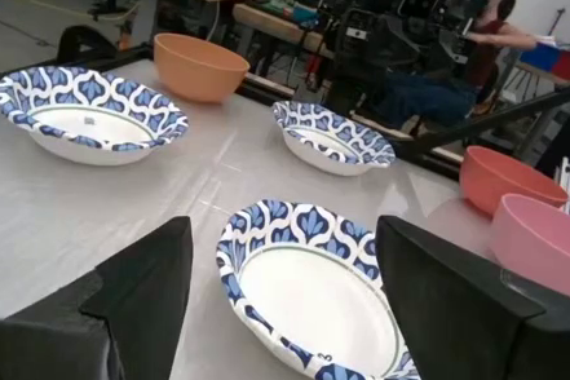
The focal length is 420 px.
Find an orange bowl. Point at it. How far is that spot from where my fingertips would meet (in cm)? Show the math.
Where the fingertips would meet: at (284, 237), depth ≈ 11.0 cm
Orange bowl: at (203, 70), depth ≈ 61.0 cm
Ahead = object depth - fingertip depth = 61.0 - 11.0 = 50.0 cm
Right of the fingertips ≈ -7.2 cm
Down from the fingertips ≈ -15.6 cm
Total distance = sqrt(ahead^2 + right^2 + down^2) = sqrt(50.0^2 + (-7.2)^2 + (-15.6)^2) = 52.9 cm
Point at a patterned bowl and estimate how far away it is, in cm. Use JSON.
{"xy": [93, 115], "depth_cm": 50.0}
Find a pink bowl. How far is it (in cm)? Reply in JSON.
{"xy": [549, 248], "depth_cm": 40.5}
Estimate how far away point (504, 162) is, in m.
0.681
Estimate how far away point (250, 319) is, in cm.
24.9
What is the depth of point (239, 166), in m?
0.531
